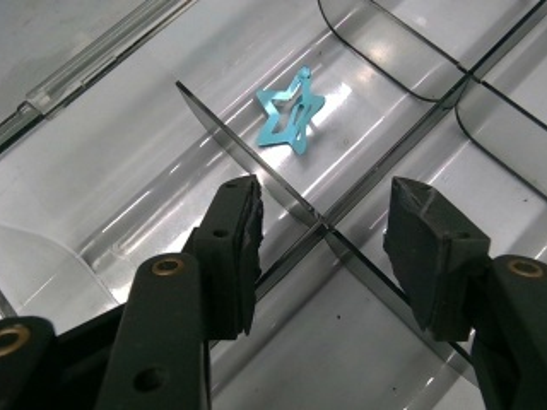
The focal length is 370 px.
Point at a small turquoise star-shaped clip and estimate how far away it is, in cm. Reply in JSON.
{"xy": [310, 103], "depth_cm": 12.6}
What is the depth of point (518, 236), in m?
0.11
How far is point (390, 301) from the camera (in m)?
0.11
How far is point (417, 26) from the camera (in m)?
0.14
